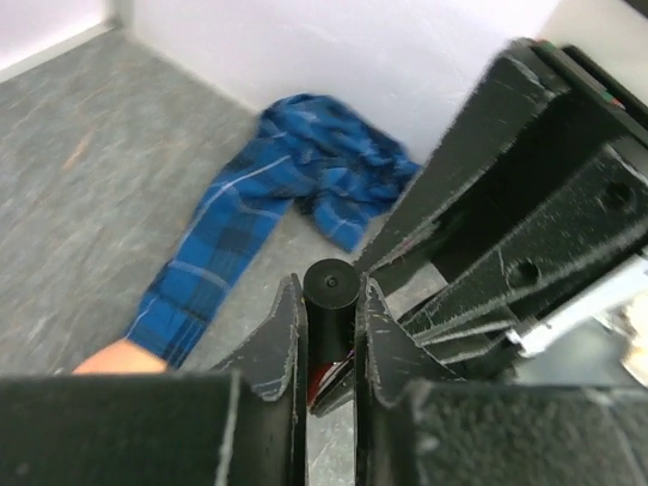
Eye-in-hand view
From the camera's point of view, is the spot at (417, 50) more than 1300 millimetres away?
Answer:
No
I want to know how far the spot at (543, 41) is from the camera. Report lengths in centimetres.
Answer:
13.6
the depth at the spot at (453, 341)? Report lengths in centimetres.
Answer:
16.2
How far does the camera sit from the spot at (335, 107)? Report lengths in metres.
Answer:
0.764
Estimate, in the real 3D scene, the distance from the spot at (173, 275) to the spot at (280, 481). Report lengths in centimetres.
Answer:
48.2
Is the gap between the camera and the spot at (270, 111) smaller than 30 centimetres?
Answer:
No
